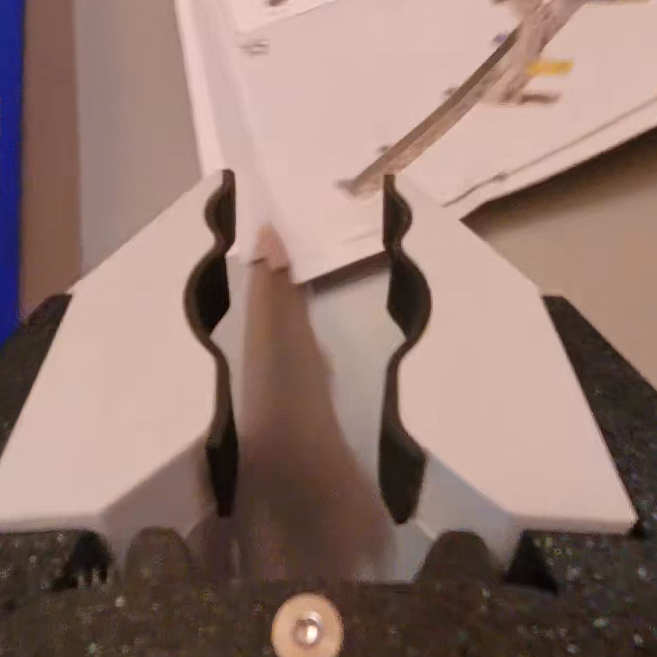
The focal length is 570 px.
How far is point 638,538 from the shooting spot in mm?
67

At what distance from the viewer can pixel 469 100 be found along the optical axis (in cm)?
15.7

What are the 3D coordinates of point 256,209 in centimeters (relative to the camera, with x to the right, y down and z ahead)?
(-2.2, -3.7, 17.0)

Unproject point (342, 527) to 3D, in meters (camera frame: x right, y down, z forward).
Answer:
(0.003, 0.047, 0.151)

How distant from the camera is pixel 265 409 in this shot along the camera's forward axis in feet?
0.524

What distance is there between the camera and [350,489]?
15.2 cm

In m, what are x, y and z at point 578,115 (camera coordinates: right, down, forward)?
(0.064, -0.055, 0.142)

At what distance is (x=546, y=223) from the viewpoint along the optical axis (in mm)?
154

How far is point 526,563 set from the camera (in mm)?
67

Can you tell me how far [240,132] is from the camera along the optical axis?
0.176 meters

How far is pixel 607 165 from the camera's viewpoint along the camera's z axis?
153mm

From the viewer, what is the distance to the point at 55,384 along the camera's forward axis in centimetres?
8.0
